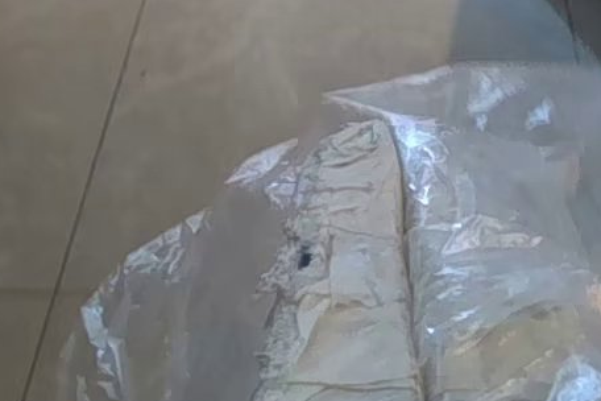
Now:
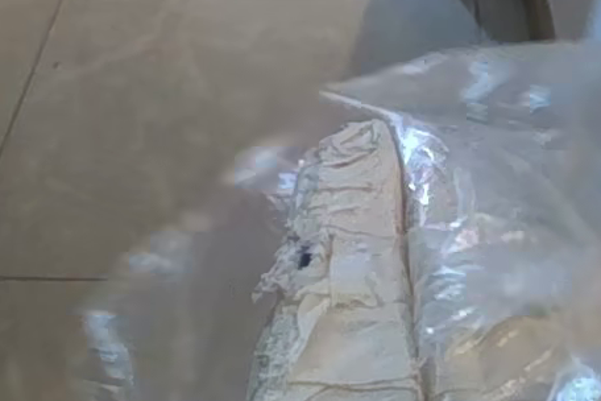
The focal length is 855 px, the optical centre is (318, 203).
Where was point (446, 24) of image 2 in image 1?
[538, 32]
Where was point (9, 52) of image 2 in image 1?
[94, 60]
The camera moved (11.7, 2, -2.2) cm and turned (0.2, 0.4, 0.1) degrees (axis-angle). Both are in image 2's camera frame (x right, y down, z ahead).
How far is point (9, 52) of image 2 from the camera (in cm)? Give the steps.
In image 1: (94, 60)
Lens distortion: small
Corrected for the turn = (94, 60) rotated by (-0.2, -0.4, -0.1) degrees = (87, 63)
Shift in x = 87 - 9 = 78 px
Pixels from centre = 87 - 318 = -231 px
Depth = (focal length * move right - pixels from centre * move ahead) / shift = (855 * 11.7 - (-231) * (-2.2)) / 78 = (10003.5 - 508.2) / 78 = 9495.3 / 78 = 121.7 cm
